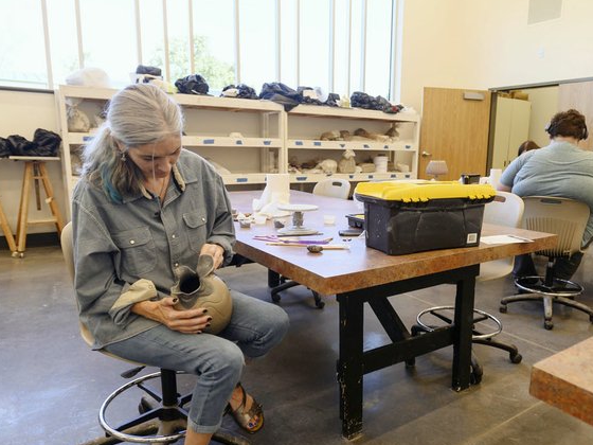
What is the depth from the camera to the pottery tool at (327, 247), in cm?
168.9
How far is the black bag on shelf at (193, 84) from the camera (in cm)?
485.5
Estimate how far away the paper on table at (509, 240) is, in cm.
199.0
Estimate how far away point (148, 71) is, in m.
4.586
